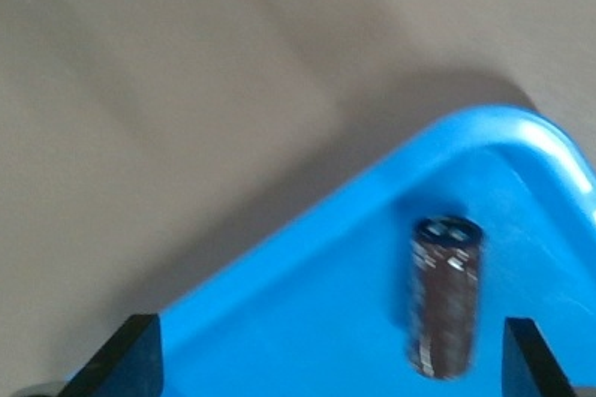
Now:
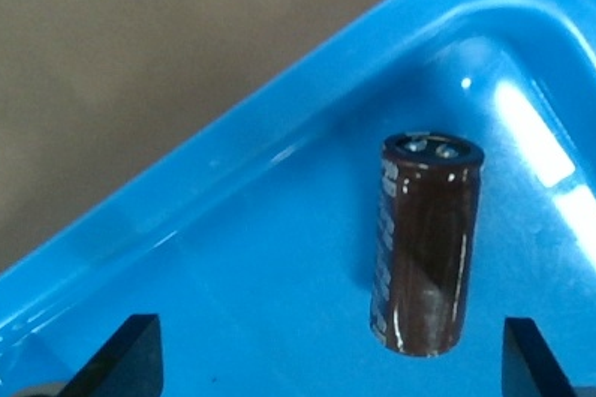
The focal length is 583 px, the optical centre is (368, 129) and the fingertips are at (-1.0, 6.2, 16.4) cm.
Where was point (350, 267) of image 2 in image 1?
[389, 313]
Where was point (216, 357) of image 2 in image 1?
[285, 381]
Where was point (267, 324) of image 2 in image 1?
[325, 356]
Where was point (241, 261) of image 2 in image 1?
[307, 311]
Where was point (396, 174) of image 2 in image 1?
[421, 252]
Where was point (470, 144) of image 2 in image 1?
[475, 226]
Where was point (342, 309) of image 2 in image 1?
[383, 344]
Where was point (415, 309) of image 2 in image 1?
[437, 345]
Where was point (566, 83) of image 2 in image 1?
[543, 186]
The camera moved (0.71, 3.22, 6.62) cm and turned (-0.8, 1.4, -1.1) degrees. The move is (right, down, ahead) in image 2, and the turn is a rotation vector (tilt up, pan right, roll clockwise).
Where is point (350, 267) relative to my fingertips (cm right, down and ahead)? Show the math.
In image 1: (389, 313)
Lens distortion: small
Without the rotation = (389, 313) rotated by (0.8, -1.4, 1.1) degrees = (371, 304)
Disparity in y = 304 - 267 = 37 px
Pixels from centre = 304 - 129 = 175 px
Depth = (focal length * move down - pixels from centre * move ahead) / disparity = (583 * 3.22 - 175 * 6.62) / 37 = (1877.26 - 1158.5) / 37 = 718.76 / 37 = 19.4 cm
Right of the camera = (x - centre x) * depth / focal length = (350 - 368) * 19.4 / 583 = -0.6 cm
Down from the camera = (y - centre y) * depth / focal length = (267 - 129) * 19.4 / 583 = 4.6 cm
Offset = (right, down, depth) - fingertips = (-0.6, 4.6, 19.4) - (-1.0, 6.2, 16.4) = (0.4, -1.6, 3.0) cm
Would closing now pinch that exact spot? no
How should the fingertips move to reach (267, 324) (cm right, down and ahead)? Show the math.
In image 1: (325, 356)
Lens distortion: small
Without the rotation = (325, 356) rotated by (0.8, -1.4, 1.1) degrees = (307, 346)
Disparity in x = 307 - 267 = 40 px
Pixels from centre = 307 - 368 = -61 px
Depth = (focal length * move right - pixels from centre * move ahead) / disparity = (583 * 0.71 - (-61) * 6.62) / 40 = (413.93 - (-403.82)) / 40 = 817.75 / 40 = 20.4 cm
Right of the camera = (x - centre x) * depth / focal length = (267 - 368) * 20.4 / 583 = -3.5 cm
Down from the camera = (y - centre y) * depth / focal length = (324 - 129) * 20.4 / 583 = 6.8 cm
Offset = (right, down, depth) - fingertips = (-3.5, 6.8, 20.4) - (-1.0, 6.2, 16.4) = (-2.5, 0.6, 4.0) cm
Would closing now pinch that exact spot? no
